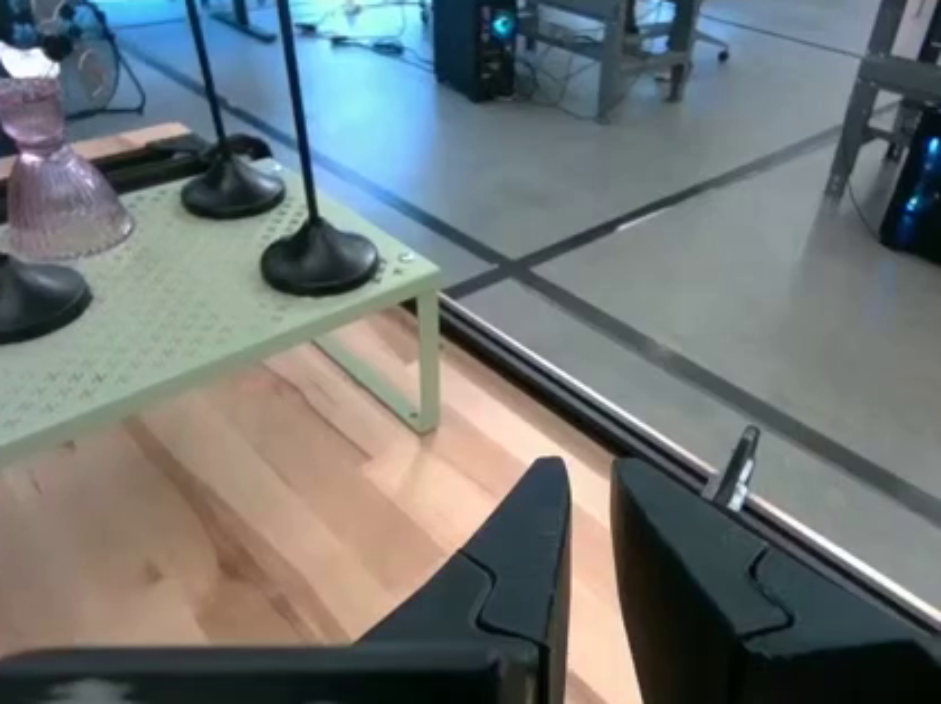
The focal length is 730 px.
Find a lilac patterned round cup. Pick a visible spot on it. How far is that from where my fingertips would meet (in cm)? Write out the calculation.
Where the fingertips would meet: pixel (604, 498), depth ≈ 10.9 cm
Lilac patterned round cup: pixel (70, 220), depth ≈ 42.3 cm
Forward = object depth − fingertip depth = 42.3 − 10.9 = 31.4 cm
Right of the fingertips ≈ -28.3 cm
Down from the fingertips ≈ -10.9 cm
Total distance = √(forward² + right² + down²) = √(31.4² + (-28.3)² + (-10.9)²) = 43.7 cm
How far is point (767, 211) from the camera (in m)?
2.776
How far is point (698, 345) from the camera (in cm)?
207.2
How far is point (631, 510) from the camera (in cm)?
9.1
